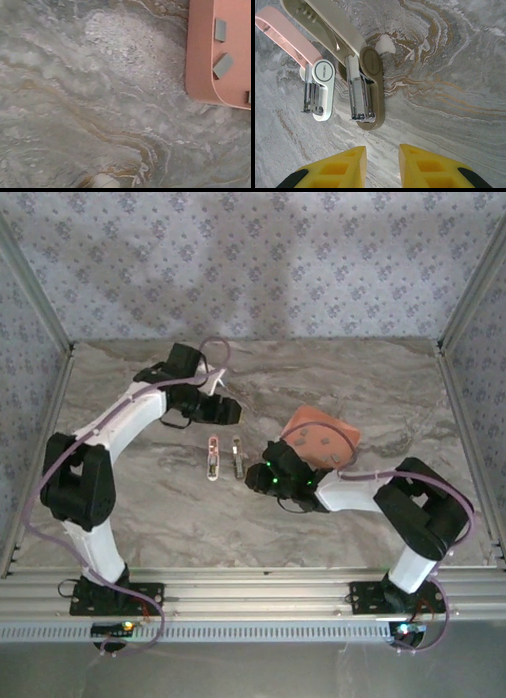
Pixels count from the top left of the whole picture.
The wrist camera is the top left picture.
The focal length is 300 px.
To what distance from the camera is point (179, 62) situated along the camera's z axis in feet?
0.868

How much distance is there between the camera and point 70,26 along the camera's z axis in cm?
22.6

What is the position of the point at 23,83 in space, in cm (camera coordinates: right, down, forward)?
(-6.8, -0.7, 20.9)

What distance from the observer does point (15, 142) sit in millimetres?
202

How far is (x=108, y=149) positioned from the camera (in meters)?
0.229

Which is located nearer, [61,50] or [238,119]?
[61,50]

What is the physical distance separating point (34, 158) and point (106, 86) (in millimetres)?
74

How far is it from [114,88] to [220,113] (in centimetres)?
11.0

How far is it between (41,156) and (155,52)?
12.4 cm

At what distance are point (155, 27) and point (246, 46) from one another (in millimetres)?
105

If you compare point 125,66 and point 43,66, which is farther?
point 125,66

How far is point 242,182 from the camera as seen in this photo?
0.928 feet

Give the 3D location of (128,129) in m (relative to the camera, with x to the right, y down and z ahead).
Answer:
(0.003, 0.028, 0.238)

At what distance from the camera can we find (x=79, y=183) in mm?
217

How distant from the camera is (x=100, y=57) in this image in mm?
234

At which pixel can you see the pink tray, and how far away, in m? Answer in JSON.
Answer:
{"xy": [202, 54], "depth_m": 0.236}

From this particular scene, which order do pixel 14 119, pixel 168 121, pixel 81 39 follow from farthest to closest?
1. pixel 168 121
2. pixel 81 39
3. pixel 14 119

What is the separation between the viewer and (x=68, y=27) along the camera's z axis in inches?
8.89
